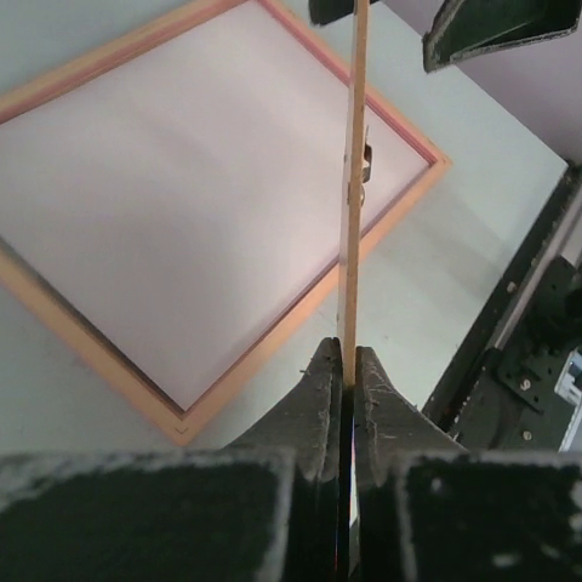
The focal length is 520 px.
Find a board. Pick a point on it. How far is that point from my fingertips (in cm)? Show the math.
Where the fingertips would meet: pixel (353, 355), depth ≈ 14.9 cm
Board: pixel (132, 184), depth ≈ 49.8 cm
Forward = object depth - fingertip depth = 49.8 - 14.9 = 34.9 cm
Right of the fingertips ≈ -21.6 cm
Down from the fingertips ≈ -12.2 cm
Distance = √(forward² + right² + down²) = √(34.9² + (-21.6)² + (-12.2)²) = 42.8 cm
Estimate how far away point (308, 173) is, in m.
0.575
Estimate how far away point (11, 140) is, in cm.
47.1
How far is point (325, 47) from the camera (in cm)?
64.3
